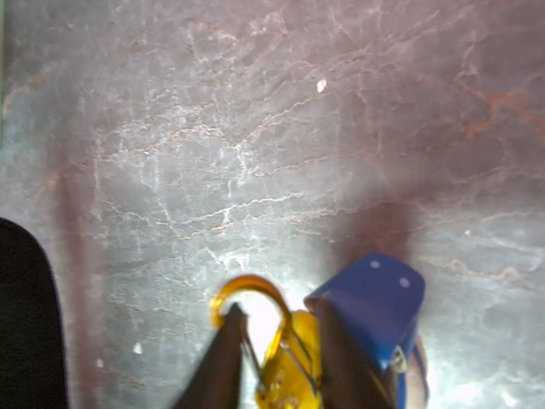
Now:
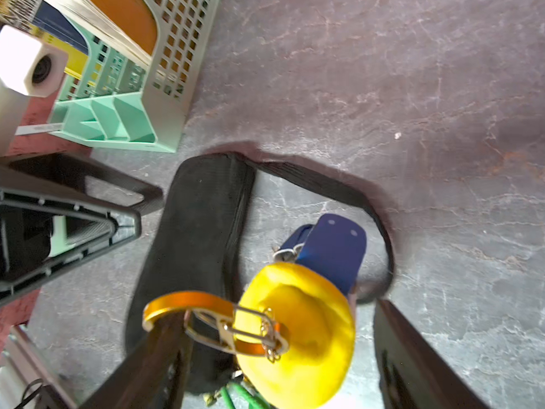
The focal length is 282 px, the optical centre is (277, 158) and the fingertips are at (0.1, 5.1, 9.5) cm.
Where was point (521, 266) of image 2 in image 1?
[525, 282]
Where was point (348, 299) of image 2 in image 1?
out of view
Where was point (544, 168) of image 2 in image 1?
out of view
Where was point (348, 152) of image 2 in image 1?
[250, 124]
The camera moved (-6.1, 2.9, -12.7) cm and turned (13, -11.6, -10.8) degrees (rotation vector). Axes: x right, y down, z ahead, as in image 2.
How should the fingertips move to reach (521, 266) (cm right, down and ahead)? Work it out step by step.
Match in image 1: (525, 282)
Lens distortion: small
With the camera's turn undone = (525, 282) rotated by (-13, 11.6, 10.8) degrees = (668, 495)
Disparity in y = 495 - 266 = 229 px
Pixels from centre = 495 - 158 = 337 px
Depth = (focal length × move down - pixels from centre × move ahead) / disparity = (282 × 2.9 - 337 × (-12.7)) / 229 = (817.8 - (-4279.9)) / 229 = 5097.7 / 229 = 22.3 cm
Right of the camera ≈ 19.4 cm
Down from the camera ≈ 8.1 cm
From the fingertips = (right, down, depth) - fingertips = (19.4, 8.1, 22.3) - (0.1, 5.1, 9.5) = (19.3, 3.0, 12.8) cm
If I closed now, would that point be between the fingertips? no
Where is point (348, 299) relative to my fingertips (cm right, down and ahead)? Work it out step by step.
Match in image 1: out of view, so can't triangulate
Estimated depth ≈ 14.6 cm
Right of the camera ≈ 3.7 cm
Down from the camera ≈ 6.8 cm
From the fingertips = (right, down, depth) - fingertips = (3.7, 6.8, 14.6) - (0.1, 5.1, 9.5) = (3.6, 1.7, 5.1) cm
If I closed now, would that point be between the fingertips? no
